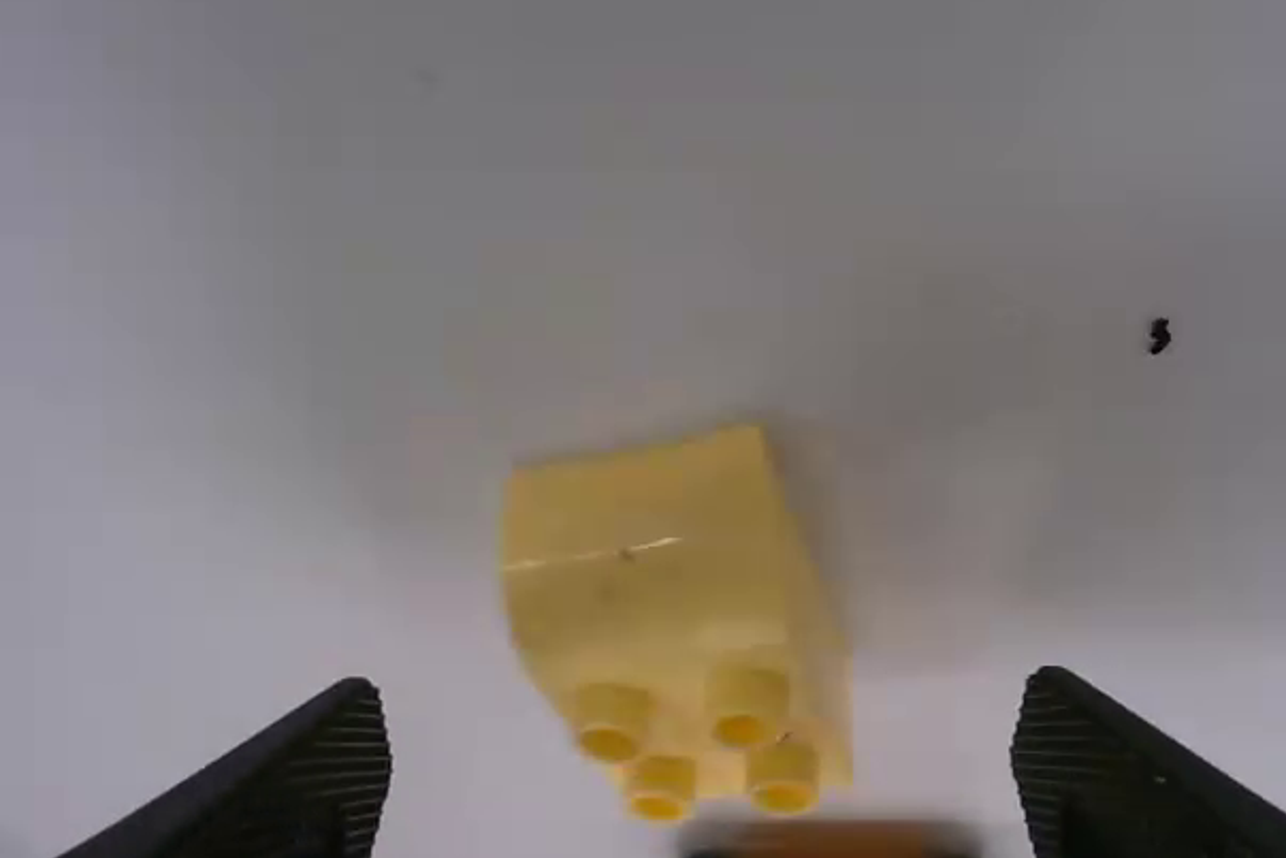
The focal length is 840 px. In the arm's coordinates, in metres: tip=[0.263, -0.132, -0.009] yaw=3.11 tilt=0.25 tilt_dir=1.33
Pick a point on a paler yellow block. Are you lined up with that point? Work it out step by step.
Paler yellow block: at (660, 602)
Spot straight below the gripper: (705, 720)
Error right in the image ~ -0.006 m
Error up in the image ~ 0.016 m
Image right, in the arm's axes = (cos(yaw), sin(yaw)) = (cos(3.11), sin(3.11)) = (-1.000, 0.032)
Image up, in the arm's axes = (-sin(yaw), cos(yaw)) = (-0.032, -1.000)
Move = error right * image right + error up * image up = -0.006 * (-1.000, 0.032) + 0.016 * (-0.032, -1.000) = (0.005, -0.016) m
Goal = tip + move = (0.263, -0.132) + (0.005, -0.016) = (0.268, -0.148) m
Distance to move = sqrt(0.005**2 + (-0.016)**2) = 0.017 m
Lined up (within 0.02 m)? 0.017 < 0.02, so yes
